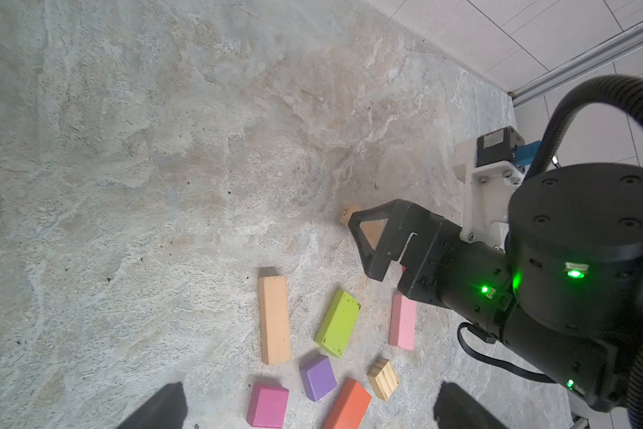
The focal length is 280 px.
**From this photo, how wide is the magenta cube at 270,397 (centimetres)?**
Around 3.3 centimeters

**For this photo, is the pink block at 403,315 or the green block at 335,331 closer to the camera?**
The green block

